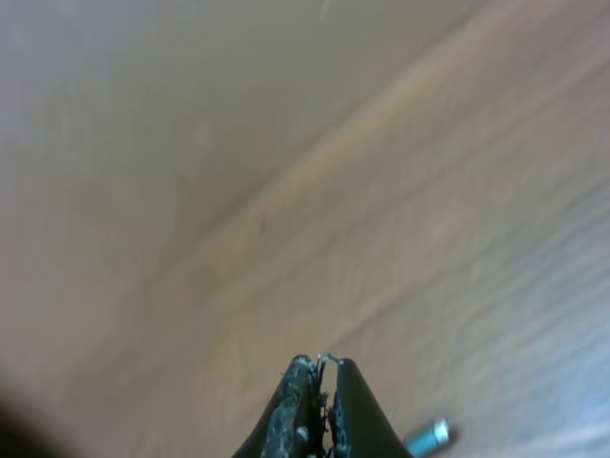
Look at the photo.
### Can you tell how far pixel column 559, row 157 is from the camera?
(a) 1.03 meters (b) 1.99 meters (c) 0.28 meters (d) 0.54 meters
(c) 0.28 meters

### Is the distance from the camera to pixel column 74, row 414 greater than the distance to pixel column 181, row 107?
(a) No (b) Yes
(b) Yes

### What's the range from the camera to pixel column 475, row 258?
(a) 0.29 meters (b) 0.49 meters (c) 0.82 meters
(a) 0.29 meters

### Find the depth of pixel column 140, row 321.
(a) 1.17 meters (b) 0.19 meters (c) 0.64 meters (d) 0.35 meters
(c) 0.64 meters

### Does the camera see pixel column 540, row 136 at a greater distance than pixel column 404, row 220?
(a) Yes (b) No
(b) No

